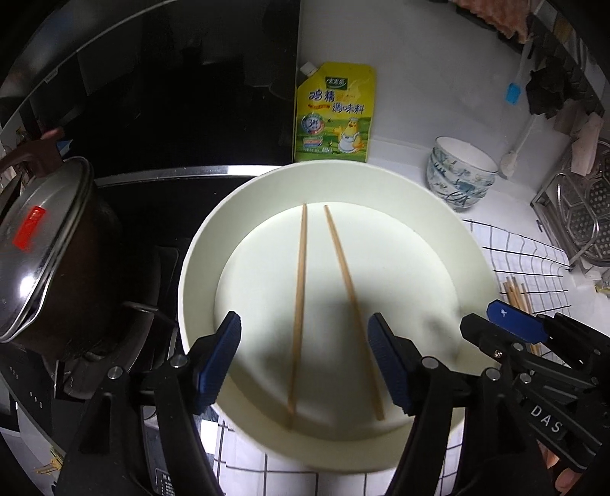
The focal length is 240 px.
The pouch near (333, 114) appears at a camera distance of three hundred eighteen millimetres.
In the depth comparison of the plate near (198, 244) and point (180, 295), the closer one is point (180, 295).
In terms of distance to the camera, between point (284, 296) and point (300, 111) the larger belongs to point (300, 111).
